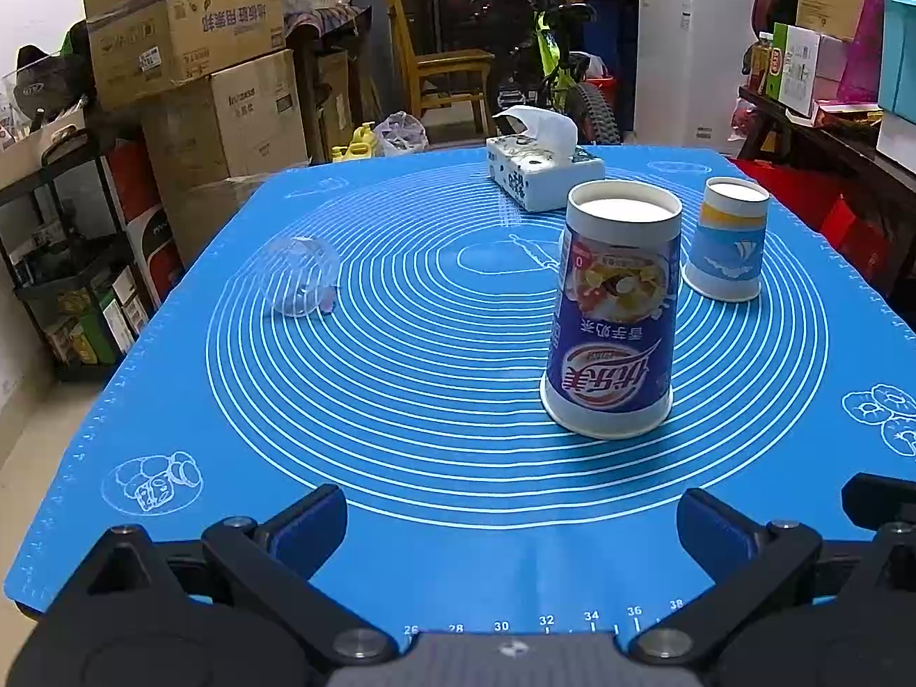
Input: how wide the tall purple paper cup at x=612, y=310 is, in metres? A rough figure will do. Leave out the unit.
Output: 0.06
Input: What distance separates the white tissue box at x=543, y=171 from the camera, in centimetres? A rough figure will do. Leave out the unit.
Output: 49
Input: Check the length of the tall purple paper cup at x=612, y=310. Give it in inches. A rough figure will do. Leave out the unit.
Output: 5
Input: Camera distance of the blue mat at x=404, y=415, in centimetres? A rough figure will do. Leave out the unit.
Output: 30
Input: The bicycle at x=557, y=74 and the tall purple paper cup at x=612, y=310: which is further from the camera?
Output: bicycle
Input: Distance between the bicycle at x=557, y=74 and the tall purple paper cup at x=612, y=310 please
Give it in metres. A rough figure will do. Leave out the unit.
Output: 1.19
